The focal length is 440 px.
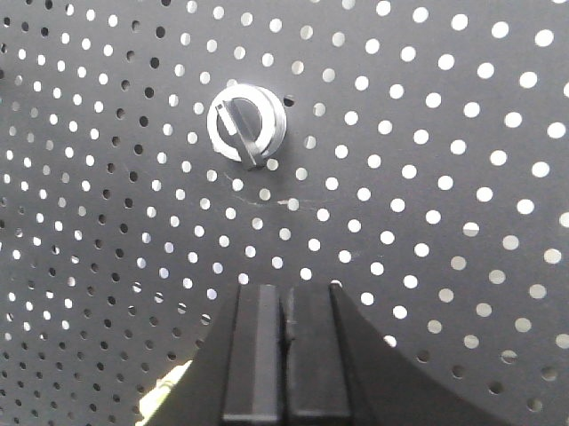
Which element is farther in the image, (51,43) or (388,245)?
(51,43)

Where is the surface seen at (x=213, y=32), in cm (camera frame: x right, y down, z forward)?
(-3.6, -8.8, 23.1)

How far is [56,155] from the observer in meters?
0.281

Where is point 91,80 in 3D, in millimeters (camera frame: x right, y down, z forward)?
(-114, -71, 263)

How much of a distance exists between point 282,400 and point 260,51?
0.606 feet

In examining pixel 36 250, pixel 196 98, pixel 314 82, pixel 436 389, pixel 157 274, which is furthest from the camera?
pixel 36 250

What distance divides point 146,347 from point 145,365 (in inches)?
0.59

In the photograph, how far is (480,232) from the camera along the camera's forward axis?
0.198m

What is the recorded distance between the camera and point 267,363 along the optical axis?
8.1 cm

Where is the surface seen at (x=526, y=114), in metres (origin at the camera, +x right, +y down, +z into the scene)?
(0.102, -0.036, 0.186)

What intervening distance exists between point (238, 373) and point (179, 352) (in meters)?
0.205

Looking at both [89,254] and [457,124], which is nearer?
[457,124]

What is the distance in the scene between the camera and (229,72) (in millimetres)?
231

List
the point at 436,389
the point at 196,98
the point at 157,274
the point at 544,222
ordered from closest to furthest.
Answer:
the point at 436,389, the point at 544,222, the point at 196,98, the point at 157,274

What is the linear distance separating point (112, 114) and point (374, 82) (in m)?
0.154

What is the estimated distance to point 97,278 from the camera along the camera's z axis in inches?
11.16

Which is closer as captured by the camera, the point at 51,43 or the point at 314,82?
the point at 314,82

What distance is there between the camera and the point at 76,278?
0.291 metres

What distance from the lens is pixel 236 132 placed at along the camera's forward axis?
7.76 inches

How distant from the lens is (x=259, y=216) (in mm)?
236

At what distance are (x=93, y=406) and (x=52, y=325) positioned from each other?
64 millimetres

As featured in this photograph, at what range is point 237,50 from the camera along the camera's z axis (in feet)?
0.746
